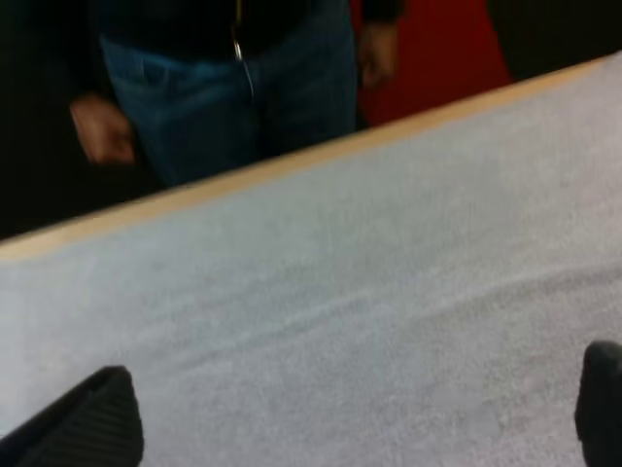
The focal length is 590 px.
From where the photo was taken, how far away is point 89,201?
1.094m

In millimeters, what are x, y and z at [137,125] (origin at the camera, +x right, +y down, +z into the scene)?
(-259, -164, 828)

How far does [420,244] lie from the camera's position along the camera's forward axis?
625mm

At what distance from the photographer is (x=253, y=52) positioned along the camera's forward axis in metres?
0.789

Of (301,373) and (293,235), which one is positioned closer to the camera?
(301,373)

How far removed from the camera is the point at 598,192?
64.9 centimetres

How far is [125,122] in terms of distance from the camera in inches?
32.17

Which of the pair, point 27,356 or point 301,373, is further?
point 27,356

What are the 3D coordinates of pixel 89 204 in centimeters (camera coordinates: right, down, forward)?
(-42.9, -7.2, 109.4)

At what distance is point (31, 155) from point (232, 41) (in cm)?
52.6

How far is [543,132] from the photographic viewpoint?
29.66 inches

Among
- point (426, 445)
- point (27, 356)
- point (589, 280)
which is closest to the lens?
point (426, 445)

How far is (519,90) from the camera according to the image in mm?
847

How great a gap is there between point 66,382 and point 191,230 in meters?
0.226

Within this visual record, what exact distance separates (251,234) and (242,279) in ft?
0.244

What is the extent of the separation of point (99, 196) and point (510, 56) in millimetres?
836

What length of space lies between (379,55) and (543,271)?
0.470 meters

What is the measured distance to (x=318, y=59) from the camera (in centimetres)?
82.9

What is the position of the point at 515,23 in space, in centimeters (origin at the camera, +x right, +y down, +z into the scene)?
(37.2, -42.6, 115.6)

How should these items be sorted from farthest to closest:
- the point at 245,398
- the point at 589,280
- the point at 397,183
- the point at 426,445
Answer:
the point at 397,183 > the point at 589,280 > the point at 245,398 > the point at 426,445

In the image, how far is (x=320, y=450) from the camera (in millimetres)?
461

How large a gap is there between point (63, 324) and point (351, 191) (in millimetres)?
352

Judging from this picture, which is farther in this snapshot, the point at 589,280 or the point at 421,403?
the point at 589,280
